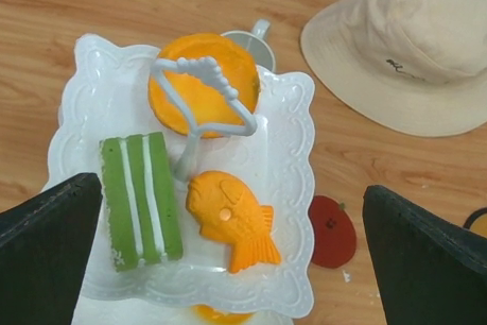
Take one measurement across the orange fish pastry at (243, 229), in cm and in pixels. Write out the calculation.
Real size: about 5.9 cm
Edge pixels: (199, 174), (269, 262)
Apparent size = sqrt((269 - 199)^2 + (262 - 174)^2) = 112 px
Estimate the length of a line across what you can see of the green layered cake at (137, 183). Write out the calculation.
Real size: about 6.4 cm
Edge pixels: (131, 135), (149, 263)
Apparent size = sqrt((149 - 131)^2 + (263 - 135)^2) = 129 px
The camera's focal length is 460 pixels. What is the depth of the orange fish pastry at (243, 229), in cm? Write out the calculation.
Depth = focal length * real size / apparent size = 460 * 5.9 / 112 = 24.2 cm
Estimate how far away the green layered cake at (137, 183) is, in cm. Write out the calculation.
Depth = focal length * real size / apparent size = 460 * 6.4 / 129 = 22.8 cm
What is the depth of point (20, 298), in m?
0.095
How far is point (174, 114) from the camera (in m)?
0.249
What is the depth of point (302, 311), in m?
0.232
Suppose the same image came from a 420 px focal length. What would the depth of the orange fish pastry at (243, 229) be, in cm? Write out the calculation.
Depth = focal length * real size / apparent size = 420 * 5.9 / 112 = 22.1 cm
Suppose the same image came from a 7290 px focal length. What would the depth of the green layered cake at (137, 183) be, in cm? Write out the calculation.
Depth = focal length * real size / apparent size = 7290 * 6.4 / 129 = 361.7 cm
